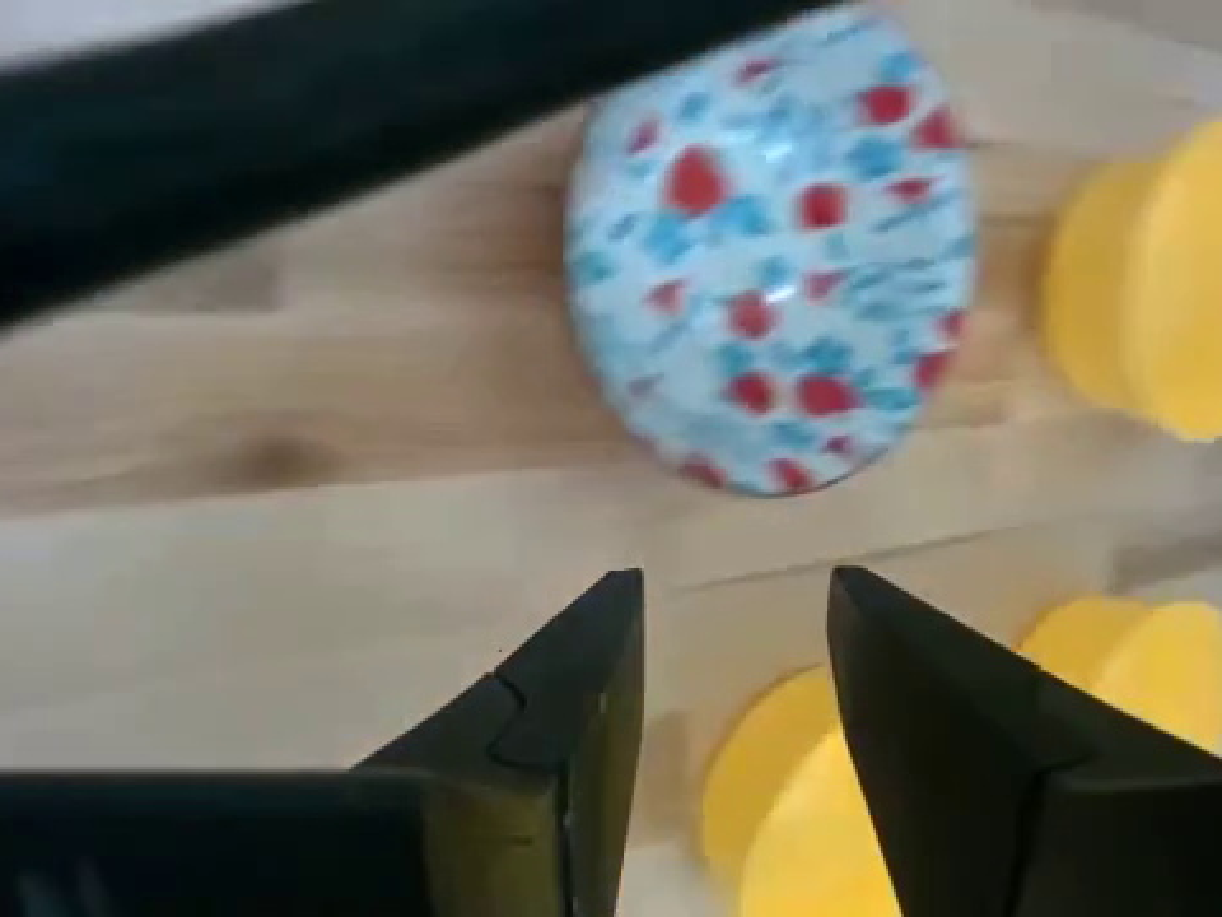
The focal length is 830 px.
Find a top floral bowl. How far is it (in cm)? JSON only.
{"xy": [770, 255], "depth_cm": 24.8}
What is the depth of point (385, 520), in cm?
22.0
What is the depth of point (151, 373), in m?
0.187
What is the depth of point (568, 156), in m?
0.224
